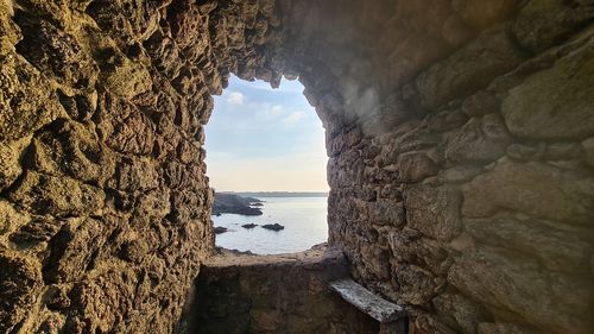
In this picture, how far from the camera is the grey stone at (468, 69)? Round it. 122 centimeters
